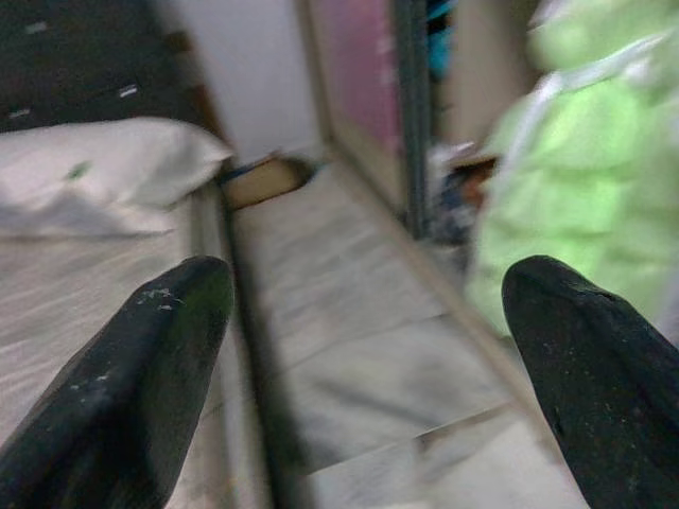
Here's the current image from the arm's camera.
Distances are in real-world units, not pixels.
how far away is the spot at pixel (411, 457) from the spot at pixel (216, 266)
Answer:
About 84.1 cm
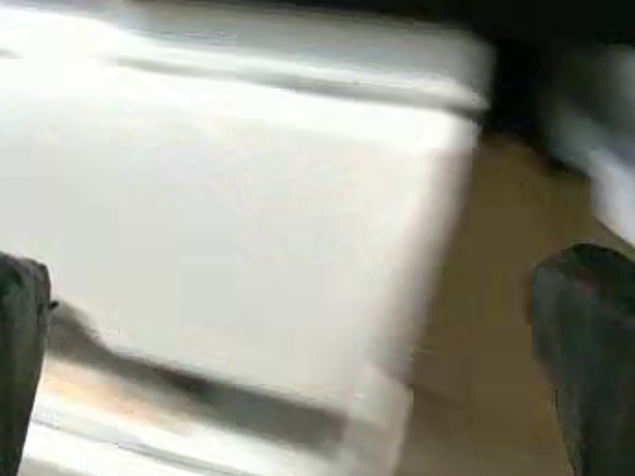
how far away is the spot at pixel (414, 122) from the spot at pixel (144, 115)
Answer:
About 10.6 cm
